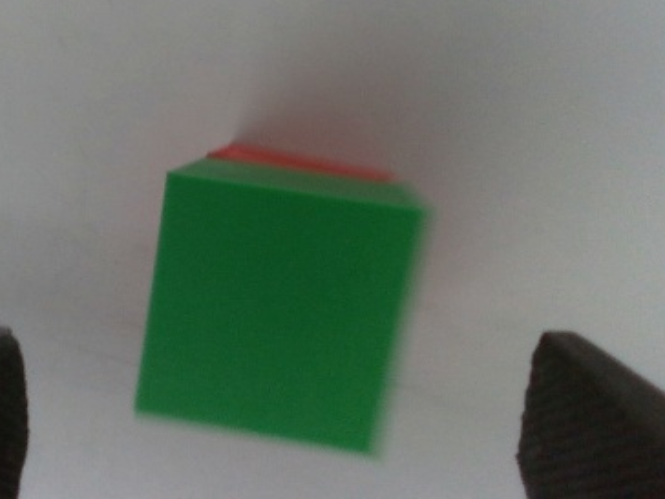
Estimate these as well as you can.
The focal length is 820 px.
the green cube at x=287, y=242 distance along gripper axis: 5.8 cm
